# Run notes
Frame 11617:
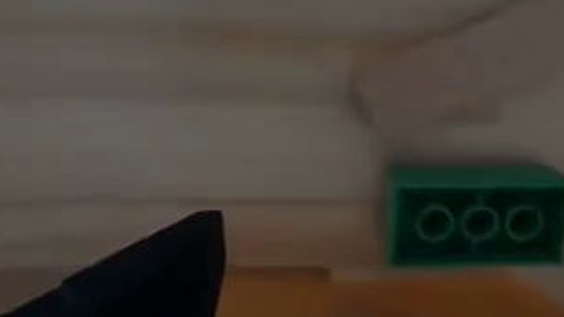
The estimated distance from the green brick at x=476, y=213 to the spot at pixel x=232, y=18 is 108 mm.
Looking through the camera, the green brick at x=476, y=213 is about 206 mm away.
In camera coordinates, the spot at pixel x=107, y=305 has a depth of 73 mm.
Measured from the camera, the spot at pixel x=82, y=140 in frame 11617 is 214 mm away.
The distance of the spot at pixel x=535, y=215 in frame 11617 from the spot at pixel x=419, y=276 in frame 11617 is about 52 mm.
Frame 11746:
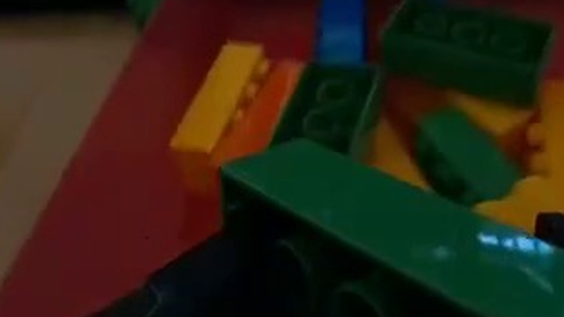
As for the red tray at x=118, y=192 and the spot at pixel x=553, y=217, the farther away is the red tray at x=118, y=192.
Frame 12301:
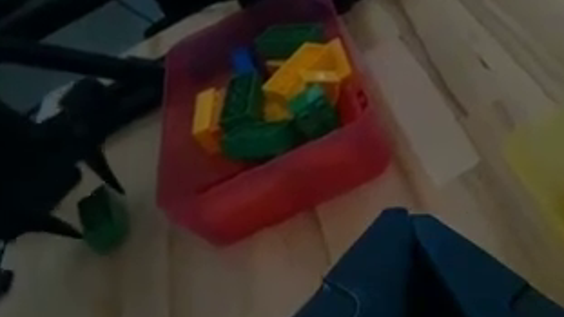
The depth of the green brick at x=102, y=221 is 567 mm.
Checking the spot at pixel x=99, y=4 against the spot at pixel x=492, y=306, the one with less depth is the spot at pixel x=492, y=306.
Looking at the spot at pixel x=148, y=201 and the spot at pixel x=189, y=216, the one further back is the spot at pixel x=148, y=201.
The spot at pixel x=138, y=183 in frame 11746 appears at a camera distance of 220 mm.
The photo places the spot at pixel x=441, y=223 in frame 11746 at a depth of 78 mm.
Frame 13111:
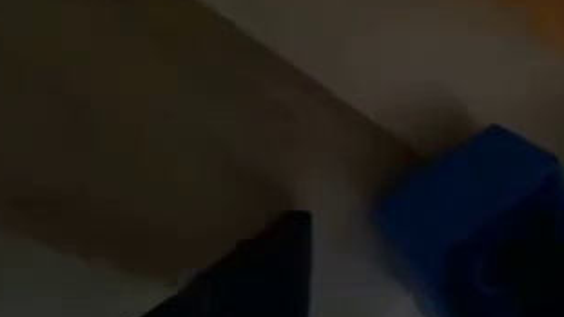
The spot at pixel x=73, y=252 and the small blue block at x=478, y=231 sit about 65 mm from each other.
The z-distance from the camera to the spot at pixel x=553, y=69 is 114 mm.
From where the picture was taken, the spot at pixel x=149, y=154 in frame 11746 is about 228 mm away.
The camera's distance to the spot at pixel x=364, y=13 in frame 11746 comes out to 284 mm.
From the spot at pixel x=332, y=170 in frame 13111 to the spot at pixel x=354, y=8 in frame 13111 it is 29 mm.
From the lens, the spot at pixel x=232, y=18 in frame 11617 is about 200 mm away.
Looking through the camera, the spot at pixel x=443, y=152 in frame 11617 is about 213 mm away.
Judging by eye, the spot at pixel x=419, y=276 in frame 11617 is 227 mm from the camera.
